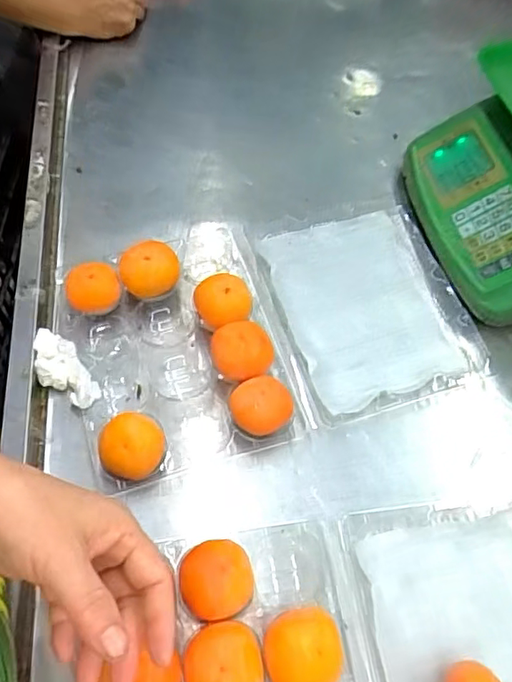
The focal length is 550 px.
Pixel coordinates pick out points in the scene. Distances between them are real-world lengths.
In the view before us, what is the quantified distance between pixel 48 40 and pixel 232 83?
0.750 feet

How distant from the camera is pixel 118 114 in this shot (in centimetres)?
65.1

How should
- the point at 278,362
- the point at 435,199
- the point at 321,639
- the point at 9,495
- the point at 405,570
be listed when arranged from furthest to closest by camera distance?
the point at 435,199, the point at 278,362, the point at 405,570, the point at 321,639, the point at 9,495

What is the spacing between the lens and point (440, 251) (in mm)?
537

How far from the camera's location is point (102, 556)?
291 mm

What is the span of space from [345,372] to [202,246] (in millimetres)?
192

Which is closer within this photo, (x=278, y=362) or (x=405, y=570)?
(x=405, y=570)

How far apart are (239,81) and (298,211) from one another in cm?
24.1

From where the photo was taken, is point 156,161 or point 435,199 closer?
point 435,199

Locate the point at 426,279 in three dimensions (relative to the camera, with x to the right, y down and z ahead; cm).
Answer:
(16.7, -6.0, 53.7)

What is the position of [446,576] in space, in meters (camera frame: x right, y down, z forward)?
(0.143, 0.177, 0.412)

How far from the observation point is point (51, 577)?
0.25 metres

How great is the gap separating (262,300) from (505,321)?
0.23 m

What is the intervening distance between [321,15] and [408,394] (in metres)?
0.66

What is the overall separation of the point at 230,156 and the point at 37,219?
223 millimetres

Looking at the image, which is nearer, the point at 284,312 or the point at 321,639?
the point at 321,639

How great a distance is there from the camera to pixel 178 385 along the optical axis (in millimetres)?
486

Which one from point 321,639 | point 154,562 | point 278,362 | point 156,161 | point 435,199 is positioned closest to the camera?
point 154,562

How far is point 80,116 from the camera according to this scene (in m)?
0.65

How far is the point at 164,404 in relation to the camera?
0.46 metres

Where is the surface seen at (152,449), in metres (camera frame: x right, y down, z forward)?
(-0.079, 0.082, 0.416)

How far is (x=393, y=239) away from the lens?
1.854 ft

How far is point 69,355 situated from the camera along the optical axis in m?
0.48
